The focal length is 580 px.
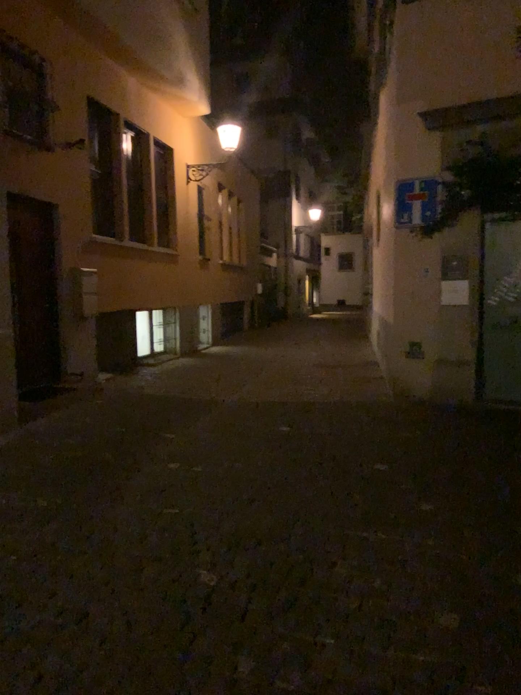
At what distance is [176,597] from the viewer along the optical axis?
9.20ft

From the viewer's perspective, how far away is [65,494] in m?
4.06

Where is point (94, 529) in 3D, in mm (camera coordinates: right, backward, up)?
(-1004, -3521, -1157)

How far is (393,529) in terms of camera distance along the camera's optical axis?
11.3 ft

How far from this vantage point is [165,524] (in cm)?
359

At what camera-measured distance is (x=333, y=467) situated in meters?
4.55

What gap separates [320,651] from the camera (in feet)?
7.87

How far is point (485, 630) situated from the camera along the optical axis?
250 centimetres

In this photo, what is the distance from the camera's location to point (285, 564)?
3.08 metres

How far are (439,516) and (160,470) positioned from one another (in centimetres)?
216

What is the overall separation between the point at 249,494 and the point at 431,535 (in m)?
1.27

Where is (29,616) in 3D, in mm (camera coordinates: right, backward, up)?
(-1043, -2621, -1256)

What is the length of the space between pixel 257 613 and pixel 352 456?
228cm

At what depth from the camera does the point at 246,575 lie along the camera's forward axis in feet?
9.78

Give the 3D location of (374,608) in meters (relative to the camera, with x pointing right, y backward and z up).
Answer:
(0.54, -2.68, -1.25)
